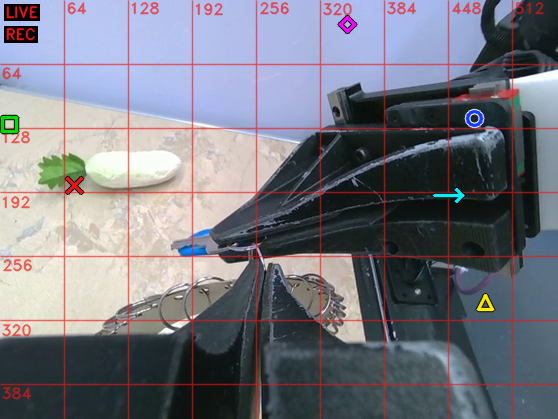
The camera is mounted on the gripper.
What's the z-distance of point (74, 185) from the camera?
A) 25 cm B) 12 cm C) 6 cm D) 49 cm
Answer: D
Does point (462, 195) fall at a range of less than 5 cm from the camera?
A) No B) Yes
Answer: A
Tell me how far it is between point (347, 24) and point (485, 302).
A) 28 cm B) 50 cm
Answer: B
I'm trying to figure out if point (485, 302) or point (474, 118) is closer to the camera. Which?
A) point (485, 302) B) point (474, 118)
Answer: B
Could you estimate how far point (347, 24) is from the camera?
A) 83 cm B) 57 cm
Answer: B
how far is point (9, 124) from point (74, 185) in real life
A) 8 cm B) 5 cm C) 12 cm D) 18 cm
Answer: D
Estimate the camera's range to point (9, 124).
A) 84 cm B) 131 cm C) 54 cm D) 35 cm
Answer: C
